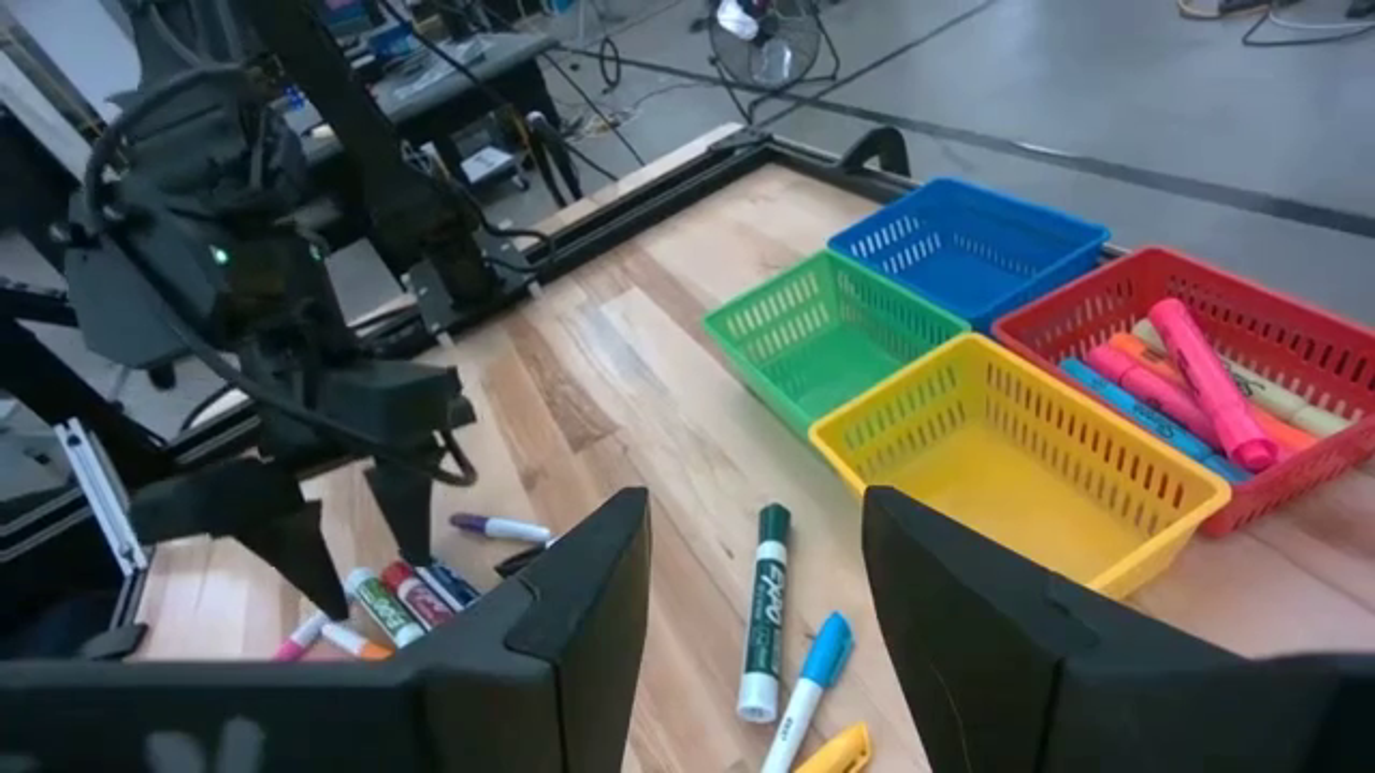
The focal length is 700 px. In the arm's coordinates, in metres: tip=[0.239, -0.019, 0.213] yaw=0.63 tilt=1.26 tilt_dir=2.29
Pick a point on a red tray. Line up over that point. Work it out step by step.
Red tray: pixel (1311, 351)
Spot straight below the gripper: below the picture
Error right in the picture ≈ 0.251 m
Error up in the picture ≈ 0.202 m
Picture right, in the arm's axes = (cos(yaw), sin(yaw)) = (cos(0.63), sin(0.63)) = (0.808, 0.589)
Picture up, in the arm's axes = (-sin(yaw), cos(yaw)) = (-0.589, 0.808)
Move = error right · picture right + error up · picture up = 0.251 · (0.808, 0.589) + 0.202 · (-0.589, 0.808) = (0.084, 0.311) m
Target = tip + move = (0.239, -0.019) + (0.084, 0.311) = (0.323, 0.292) m
Distance to move = √(0.084² + 0.311²) = 0.322 m
Lined up before moving (within 0.02 m)? 0.322 ≥ 0.02, so no
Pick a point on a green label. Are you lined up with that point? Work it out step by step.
Green label: pixel (770, 572)
Spot straight below the gripper: below the picture
Error right in the picture ≈ -0.031 m
Error up in the picture ≈ 0.150 m
Picture right, in the arm's axes = (cos(yaw), sin(yaw)) = (cos(0.63), sin(0.63)) = (0.808, 0.589)
Picture up, in the arm's axes = (-sin(yaw), cos(yaw)) = (-0.589, 0.808)
Move = error right · picture right + error up · picture up = -0.031 · (0.808, 0.589) + 0.150 · (-0.589, 0.808) = (-0.113, 0.103) m
Target = tip + move = (0.239, -0.019) + (-0.113, 0.103) = (0.126, 0.084) m
Distance to move = √((-0.113)² + 0.103²) = 0.153 m
Lined up (within 0.02 m)? 0.153 ≥ 0.02, so no
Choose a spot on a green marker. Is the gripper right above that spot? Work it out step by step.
Green marker: pixel (757, 707)
Spot straight below the gripper: below the picture
Error right in the picture ≈ -0.043 m
Error up in the picture ≈ 0.080 m
Picture right, in the arm's axes = (cos(yaw), sin(yaw)) = (cos(0.63), sin(0.63)) = (0.808, 0.589)
Picture up, in the arm's axes = (-sin(yaw), cos(yaw)) = (-0.589, 0.808)
Move = error right · picture right + error up · picture up = -0.043 · (0.808, 0.589) + 0.080 · (-0.589, 0.808) = (-0.082, 0.039) m
Target = tip + move = (0.239, -0.019) + (-0.082, 0.039) = (0.157, 0.020) m
Distance to move = √((-0.082)² + 0.039²) = 0.091 m
Lined up (within 0.02 m)? 0.091 ≥ 0.02, so no
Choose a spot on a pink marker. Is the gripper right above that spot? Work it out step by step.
Pink marker: pixel (1249, 447)
Spot straight below the gripper: below the picture
Error right in the picture ≈ 0.195 m
Error up in the picture ≈ 0.151 m
Picture right, in the arm's axes = (cos(yaw), sin(yaw)) = (cos(0.63), sin(0.63)) = (0.808, 0.589)
Picture up, in the arm's axes = (-sin(yaw), cos(yaw)) = (-0.589, 0.808)
Move = error right · picture right + error up · picture up = 0.195 · (0.808, 0.589) + 0.151 · (-0.589, 0.808) = (0.069, 0.237) m
Target = tip + move = (0.239, -0.019) + (0.069, 0.237) = (0.308, 0.218) m
Distance to move = √(0.069² + 0.237²) = 0.247 m
Lined up (within 0.02 m)? 0.247 ≥ 0.02, so no
